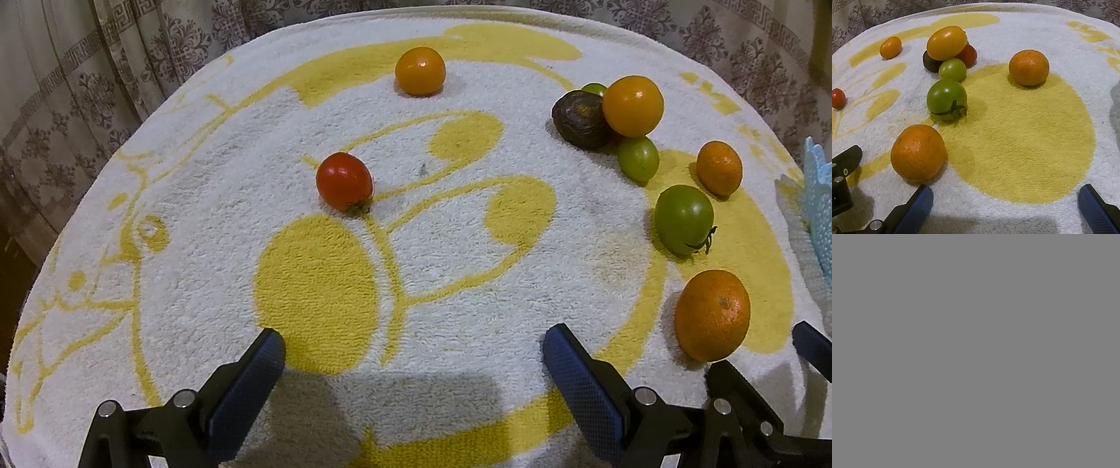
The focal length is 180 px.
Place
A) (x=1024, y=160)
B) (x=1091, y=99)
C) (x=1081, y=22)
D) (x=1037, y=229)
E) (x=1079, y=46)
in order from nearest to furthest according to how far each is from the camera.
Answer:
(x=1037, y=229) < (x=1024, y=160) < (x=1091, y=99) < (x=1079, y=46) < (x=1081, y=22)

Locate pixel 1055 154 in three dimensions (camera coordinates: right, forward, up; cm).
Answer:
(5.7, 11.8, -2.7)

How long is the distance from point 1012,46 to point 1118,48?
17.6 cm

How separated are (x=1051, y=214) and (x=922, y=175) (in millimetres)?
85

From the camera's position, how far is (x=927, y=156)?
0.354 feet

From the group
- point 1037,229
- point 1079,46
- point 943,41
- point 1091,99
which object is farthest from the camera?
point 1079,46

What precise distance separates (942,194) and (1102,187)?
11.0 centimetres

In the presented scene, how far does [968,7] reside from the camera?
1.317 feet

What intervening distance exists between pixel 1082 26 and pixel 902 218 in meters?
0.363

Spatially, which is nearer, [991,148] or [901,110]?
[991,148]

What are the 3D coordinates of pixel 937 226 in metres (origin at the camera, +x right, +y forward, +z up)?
(-0.027, 0.098, -0.068)

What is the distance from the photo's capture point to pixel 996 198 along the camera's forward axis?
105mm

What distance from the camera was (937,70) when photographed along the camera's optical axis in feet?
0.694

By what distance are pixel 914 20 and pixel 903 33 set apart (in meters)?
0.103

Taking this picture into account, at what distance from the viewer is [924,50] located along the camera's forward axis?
266 millimetres

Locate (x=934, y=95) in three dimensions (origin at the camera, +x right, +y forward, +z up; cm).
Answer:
(-3.3, 14.3, 1.8)

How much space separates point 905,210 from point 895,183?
51 millimetres

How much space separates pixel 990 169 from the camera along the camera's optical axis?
12.0 centimetres

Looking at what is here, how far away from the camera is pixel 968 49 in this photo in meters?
0.201

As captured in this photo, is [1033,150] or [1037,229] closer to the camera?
[1037,229]

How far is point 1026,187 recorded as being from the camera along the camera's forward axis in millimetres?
107

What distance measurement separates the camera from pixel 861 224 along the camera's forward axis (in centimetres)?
10.2

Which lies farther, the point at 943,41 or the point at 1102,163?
the point at 943,41
